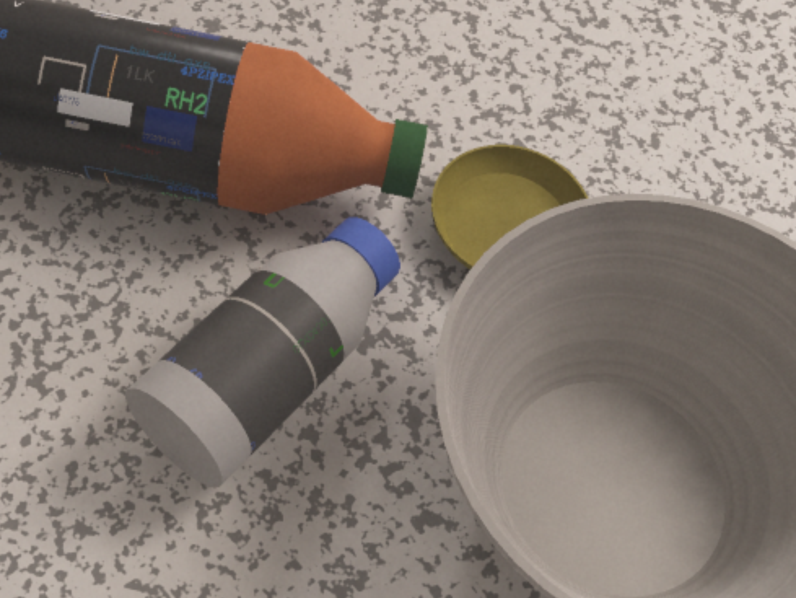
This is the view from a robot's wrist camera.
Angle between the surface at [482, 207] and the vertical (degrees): 90
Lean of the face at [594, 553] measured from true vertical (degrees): 90
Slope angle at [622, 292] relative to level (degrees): 63
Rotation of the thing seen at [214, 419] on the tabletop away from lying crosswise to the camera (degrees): 52
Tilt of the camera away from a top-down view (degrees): 32
